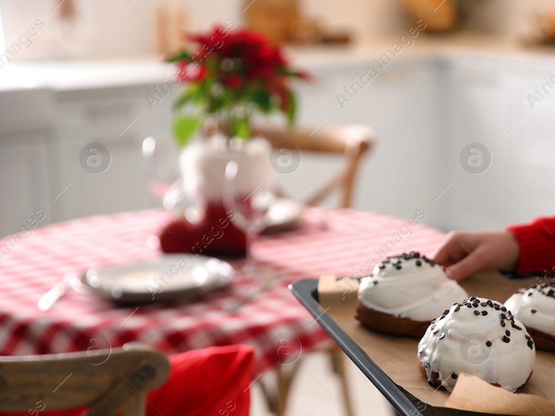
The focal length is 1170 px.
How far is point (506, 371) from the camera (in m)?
1.29
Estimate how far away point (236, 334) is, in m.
1.75
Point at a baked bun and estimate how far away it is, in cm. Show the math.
Position in the image: (476, 346)
Endpoints: (418, 345), (534, 350)
Apparent size = √((534 − 418)² + (350 − 345)²) = 116 px
True size ≈ 13.1 cm
Depth = focal length × true size / apparent size = 1170 × 13.1 / 116 = 132.1 cm
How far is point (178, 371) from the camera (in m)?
1.50
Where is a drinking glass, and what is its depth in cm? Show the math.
Position in the image: (246, 208)
Endpoints: (235, 161), (255, 273)
Apparent size = √((255 − 235)² + (273 − 161)²) = 114 px
True size ≈ 19.5 cm
Depth = focal length × true size / apparent size = 1170 × 19.5 / 114 = 200.1 cm
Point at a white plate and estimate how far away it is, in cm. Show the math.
Position in the image: (159, 279)
Endpoints: (83, 285), (232, 272)
Apparent size = √((232 − 83)² + (285 − 272)²) = 150 px
True size ≈ 24.8 cm
Depth = focal length × true size / apparent size = 1170 × 24.8 / 150 = 193.4 cm
